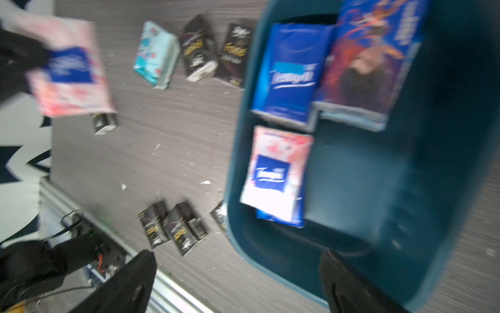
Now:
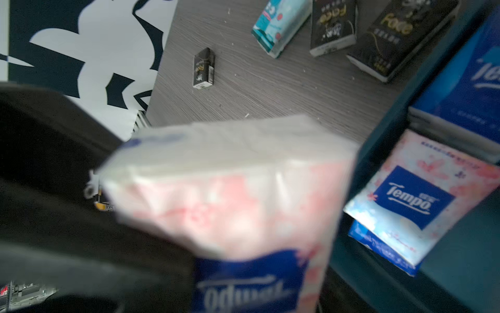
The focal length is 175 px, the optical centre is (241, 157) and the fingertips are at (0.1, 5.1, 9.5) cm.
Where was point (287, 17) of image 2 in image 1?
[159, 54]
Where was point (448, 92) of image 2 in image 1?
[264, 95]
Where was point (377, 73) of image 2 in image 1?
[237, 86]
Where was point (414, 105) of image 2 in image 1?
[252, 107]
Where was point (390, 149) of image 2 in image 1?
[251, 143]
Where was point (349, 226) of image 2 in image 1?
[255, 212]
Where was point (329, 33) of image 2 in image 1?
[195, 62]
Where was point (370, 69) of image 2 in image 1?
[231, 85]
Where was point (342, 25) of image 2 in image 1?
[203, 54]
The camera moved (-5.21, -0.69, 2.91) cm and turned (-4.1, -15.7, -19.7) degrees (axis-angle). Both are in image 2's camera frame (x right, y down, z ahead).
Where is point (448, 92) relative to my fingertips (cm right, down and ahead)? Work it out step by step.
Match in image 1: (264, 95)
Lens distortion: small
Corrected for the turn = (264, 95) rotated by (4.1, 15.7, 19.7) degrees = (342, 96)
Disparity in x = 342 − 448 = -106 px
Pixels from centre = 342 − 241 = 101 px
Depth = (focal length × move right − pixels from centre × move ahead) / disparity = (175 × (-5.21) − 101 × 2.91) / (-106) = (-911.75 − 293.91) / (-106) = -1205.66 / (-106) = 11.4 cm
Right of the camera ≈ 13.5 cm
Down from the camera ≈ -3.9 cm
Offset = (right, down, depth) − fingertips = (13.5, -3.9, 11.4) − (0.1, 5.1, 9.5) = (13.4, -9.0, 1.9) cm
Would closing now pinch that exact spot? no
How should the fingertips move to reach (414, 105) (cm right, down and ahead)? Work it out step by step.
Match in image 1: (252, 107)
Lens distortion: small
Corrected for the turn = (252, 107) rotated by (4.1, 15.7, 19.7) degrees = (323, 105)
Disparity in x = 323 − 414 = -91 px
Pixels from centre = 323 − 241 = 82 px
Depth = (focal length × move right − pixels from centre × move ahead) / disparity = (175 × (-5.21) − 82 × 2.91) / (-91) = (-911.75 − 238.62) / (-91) = -1150.37 / (-91) = 12.6 cm
Right of the camera ≈ 12.5 cm
Down from the camera ≈ -3.5 cm
Offset = (right, down, depth) − fingertips = (12.5, -3.5, 12.6) − (0.1, 5.1, 9.5) = (12.4, -8.6, 3.1) cm
Would closing now pinch that exact spot? no
